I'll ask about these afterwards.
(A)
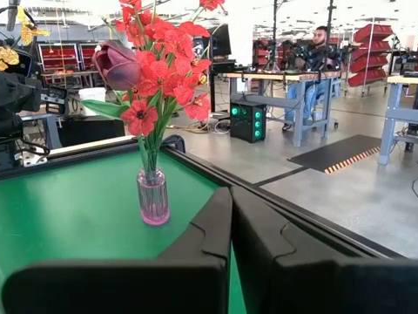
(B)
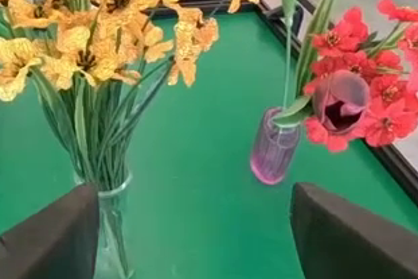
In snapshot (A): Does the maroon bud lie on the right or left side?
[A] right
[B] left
[B] left
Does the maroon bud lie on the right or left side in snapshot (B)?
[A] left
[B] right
[B] right
